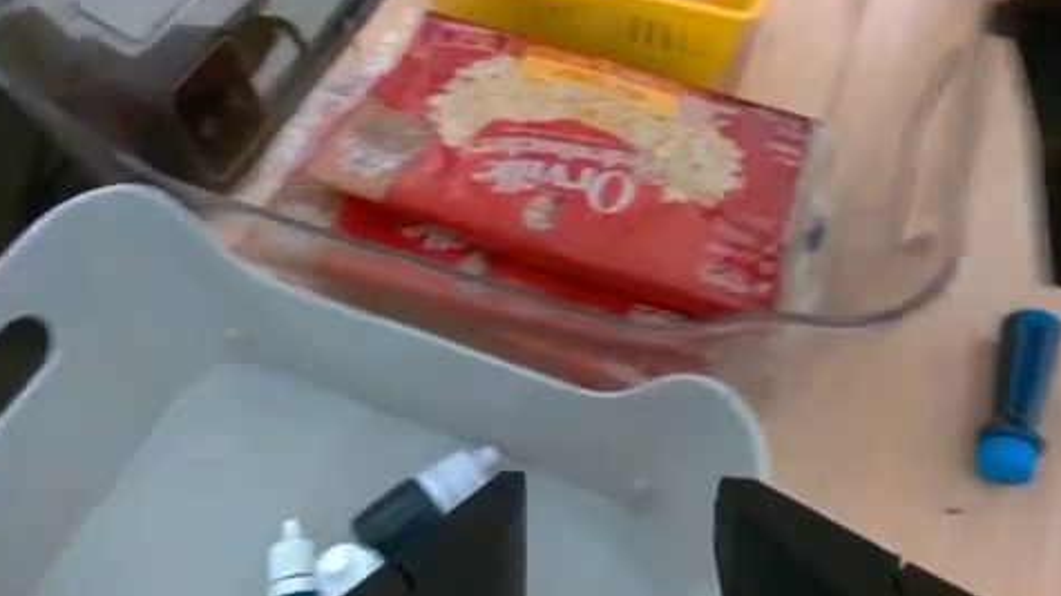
Find the distance between the yellow basket located at (671,36) and the red popcorn packet located at (617,175). Give it in centimeters.
About 8.7cm, straight-line.
Which is farther out, the yellow basket or the white bin?
The yellow basket is the farther one.
What's the range from the camera to the red popcorn packet located at (617,175)? Give it in centimeters.
Maybe 24.2cm.
Give the true size of the red popcorn packet located at (617,175) along its longest axis. Give it in centimeters.
15.9cm, roughly.
